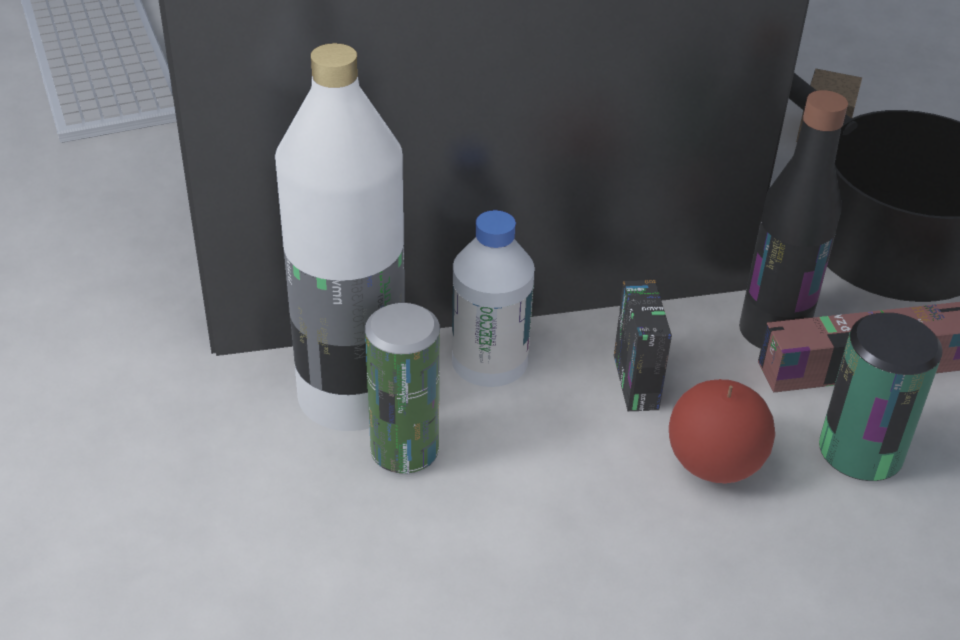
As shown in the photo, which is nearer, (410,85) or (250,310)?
(410,85)

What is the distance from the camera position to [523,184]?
1.044 metres

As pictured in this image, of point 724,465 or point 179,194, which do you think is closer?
point 724,465

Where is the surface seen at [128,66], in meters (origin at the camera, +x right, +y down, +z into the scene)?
(-0.377, -0.272, 1.403)

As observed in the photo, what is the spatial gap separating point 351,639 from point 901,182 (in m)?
0.725

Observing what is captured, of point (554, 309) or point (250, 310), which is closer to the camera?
point (250, 310)

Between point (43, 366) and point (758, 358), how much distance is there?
1.952ft

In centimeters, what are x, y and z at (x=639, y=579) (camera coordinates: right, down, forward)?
(11.4, 18.5, 93.2)

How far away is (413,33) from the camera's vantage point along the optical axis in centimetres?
93.4

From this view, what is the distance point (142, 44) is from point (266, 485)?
657 millimetres

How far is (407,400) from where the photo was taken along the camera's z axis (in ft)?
3.095

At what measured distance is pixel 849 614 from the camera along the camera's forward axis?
0.915 m

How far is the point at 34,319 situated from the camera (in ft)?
3.680

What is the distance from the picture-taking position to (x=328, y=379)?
998mm

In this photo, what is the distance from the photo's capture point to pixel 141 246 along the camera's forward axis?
47.25 inches

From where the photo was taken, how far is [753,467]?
970mm

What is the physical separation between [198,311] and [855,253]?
1.909ft
